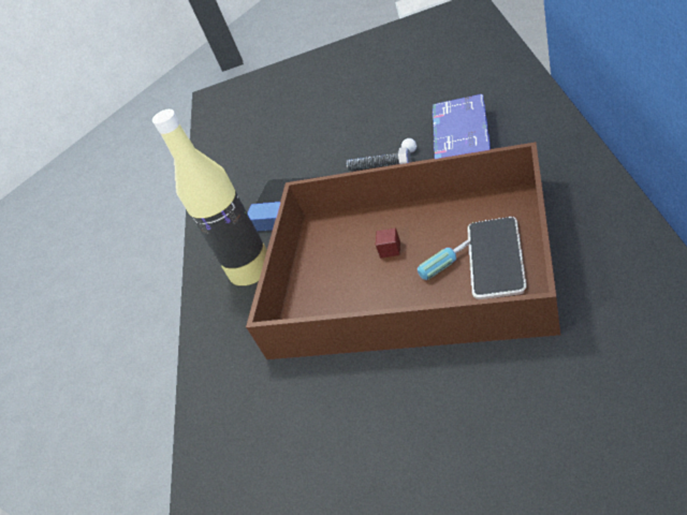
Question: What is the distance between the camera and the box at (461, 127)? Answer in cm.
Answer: The camera's distance to the box at (461, 127) comes out to 112.6 centimetres.

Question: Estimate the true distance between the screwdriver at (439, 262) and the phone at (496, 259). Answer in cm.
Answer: The actual distance between the screwdriver at (439, 262) and the phone at (496, 259) is close to 7.9 centimetres.

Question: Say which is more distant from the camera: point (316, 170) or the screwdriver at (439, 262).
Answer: Between point (316, 170) and the screwdriver at (439, 262), the more distant from the lens is point (316, 170).

